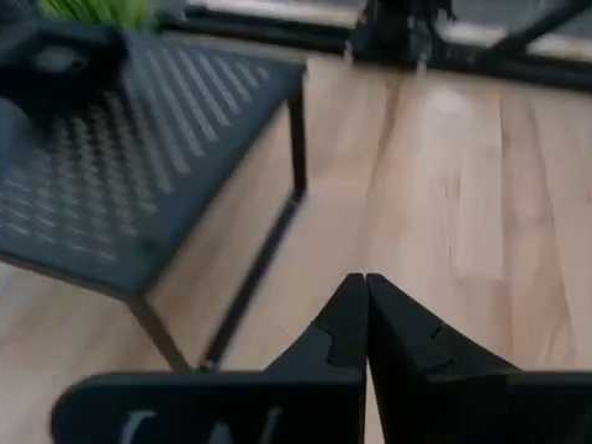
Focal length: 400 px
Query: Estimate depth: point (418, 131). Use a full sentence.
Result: The estimated depth of point (418, 131) from the camera is 476 mm.
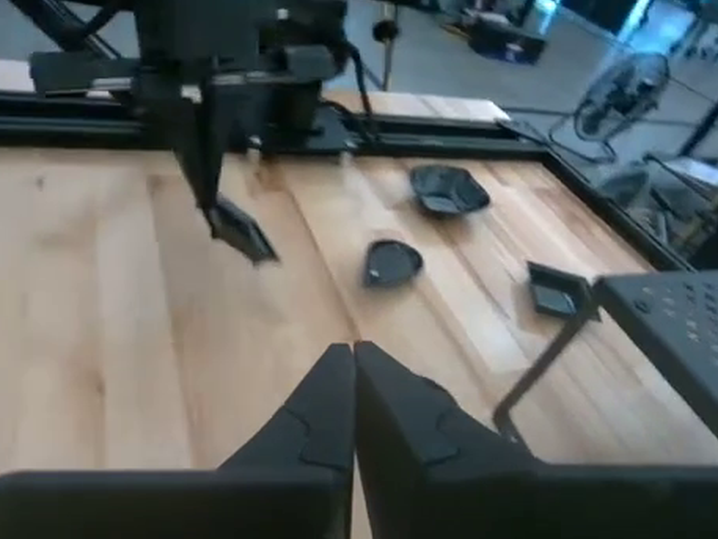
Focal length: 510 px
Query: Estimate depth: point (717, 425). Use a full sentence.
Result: The estimated depth of point (717, 425) from the camera is 234 mm.
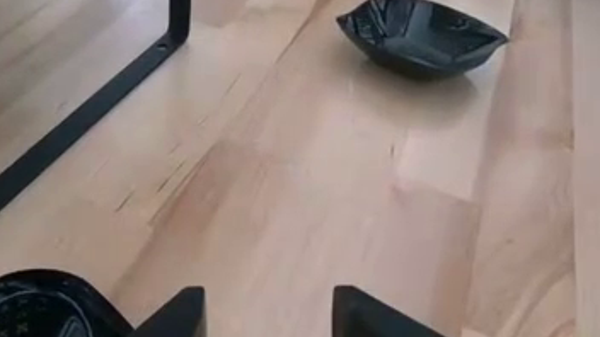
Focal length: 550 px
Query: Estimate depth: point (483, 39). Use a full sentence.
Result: The estimated depth of point (483, 39) from the camera is 387 mm.
